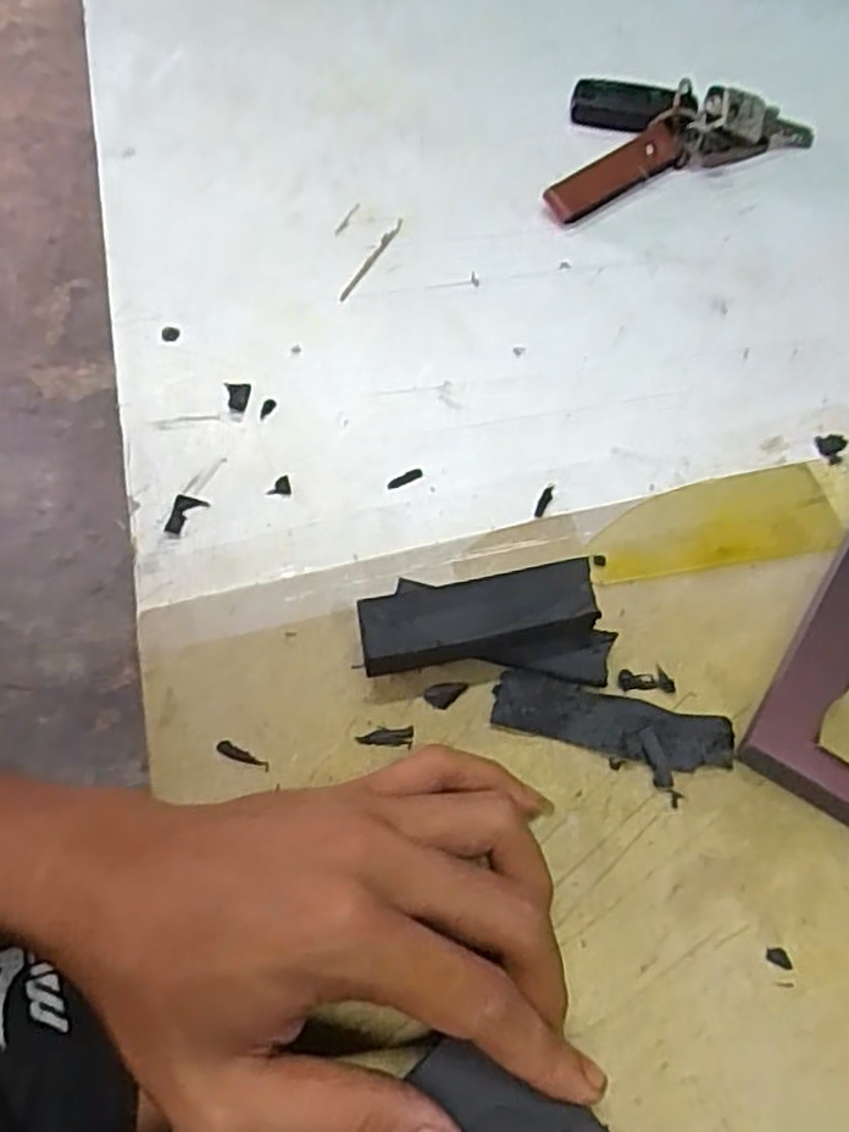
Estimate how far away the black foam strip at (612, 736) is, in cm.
28.8
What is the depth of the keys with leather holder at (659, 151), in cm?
42.5
